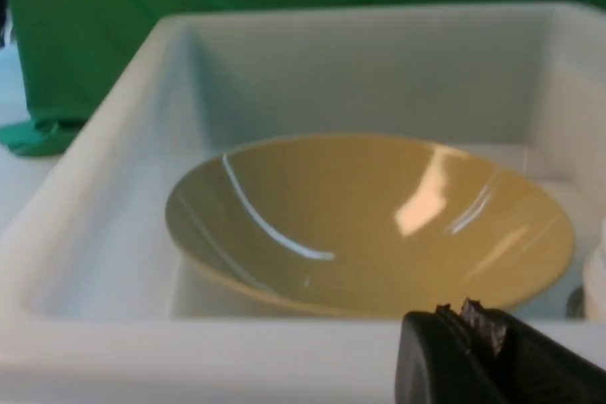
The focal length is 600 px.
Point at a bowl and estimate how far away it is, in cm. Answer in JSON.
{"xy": [370, 221], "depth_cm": 42.4}
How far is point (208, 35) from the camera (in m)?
0.599
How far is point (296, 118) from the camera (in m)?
0.630
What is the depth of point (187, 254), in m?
0.306
